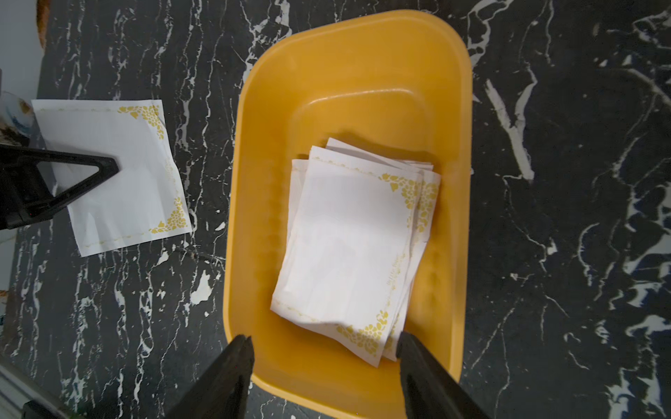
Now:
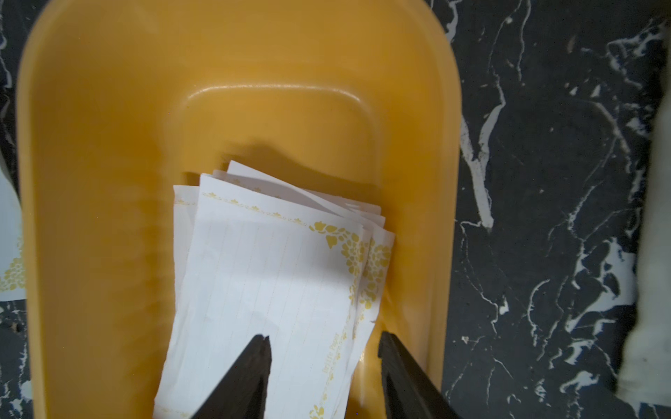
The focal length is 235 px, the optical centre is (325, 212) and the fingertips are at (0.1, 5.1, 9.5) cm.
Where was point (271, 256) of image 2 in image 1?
[351, 198]
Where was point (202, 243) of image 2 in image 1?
[308, 190]
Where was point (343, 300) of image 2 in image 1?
[402, 228]
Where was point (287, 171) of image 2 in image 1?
[364, 145]
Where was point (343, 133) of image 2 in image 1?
[403, 118]
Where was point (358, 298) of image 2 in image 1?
[413, 225]
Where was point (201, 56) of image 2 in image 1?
[315, 81]
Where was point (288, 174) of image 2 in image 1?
[365, 146]
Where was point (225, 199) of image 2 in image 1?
[325, 160]
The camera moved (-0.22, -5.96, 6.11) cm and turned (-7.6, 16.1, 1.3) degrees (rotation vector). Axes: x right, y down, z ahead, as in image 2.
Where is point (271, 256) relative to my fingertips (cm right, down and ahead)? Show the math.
Match in image 1: (351, 198)
Lens distortion: small
Corrected for the turn = (351, 198) rotated by (7.6, -16.1, -1.3) degrees = (284, 166)
Disparity in y = 166 - 256 = -90 px
Pixels from centre = 166 - 212 = -46 px
Depth = (focal length · move down - pixels from centre · move ahead) / disparity = (235 · (-5.96) - (-46) · 6.11) / (-90) = (-1400.6 - (-281.06)) / (-90) = -1119.54 / (-90) = 12.4 cm
Right of the camera ≈ -2.9 cm
Down from the camera ≈ 2.1 cm
From the fingertips = (right, down, depth) - fingertips = (-2.9, 2.1, 12.4) - (0.1, 5.1, 9.5) = (-3.0, -3.0, 2.9) cm
Between the fingers? no
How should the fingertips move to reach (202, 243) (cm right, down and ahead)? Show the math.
Match in image 1: (308, 190)
Lens distortion: small
Corrected for the turn = (308, 190) rotated by (7.6, -16.1, -1.3) degrees = (236, 157)
Disparity in y = 157 - 243 = -86 px
Pixels from centre = 157 - 212 = -55 px
Depth = (focal length · move down - pixels from centre · move ahead) / disparity = (235 · (-5.96) - (-55) · 6.11) / (-86) = (-1400.6 - (-336.05)) / (-86) = -1064.55 / (-86) = 12.4 cm
Right of the camera = (x - centre x) · depth / focal length = (202 - 325) · 12.4 / 235 = -6.5 cm
Down from the camera = (y - centre y) · depth / focal length = (243 - 212) · 12.4 / 235 = 1.6 cm
From the fingertips = (right, down, depth) - fingertips = (-6.5, 1.6, 12.4) - (0.1, 5.1, 9.5) = (-6.6, -3.5, 2.9) cm
Between the fingers? no
